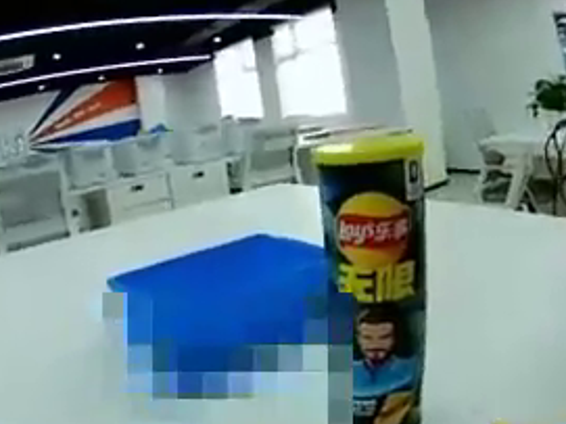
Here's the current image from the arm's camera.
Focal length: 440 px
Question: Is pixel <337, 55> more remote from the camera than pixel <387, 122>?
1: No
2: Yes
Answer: 2

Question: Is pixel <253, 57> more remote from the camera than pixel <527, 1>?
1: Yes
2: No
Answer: 1

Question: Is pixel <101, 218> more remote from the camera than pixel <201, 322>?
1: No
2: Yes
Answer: 2

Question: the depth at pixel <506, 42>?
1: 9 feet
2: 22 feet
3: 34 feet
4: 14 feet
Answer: 4

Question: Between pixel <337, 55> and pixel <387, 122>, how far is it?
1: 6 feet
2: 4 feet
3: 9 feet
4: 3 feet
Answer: 2

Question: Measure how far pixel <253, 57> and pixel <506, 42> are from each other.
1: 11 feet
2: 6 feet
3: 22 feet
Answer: 1

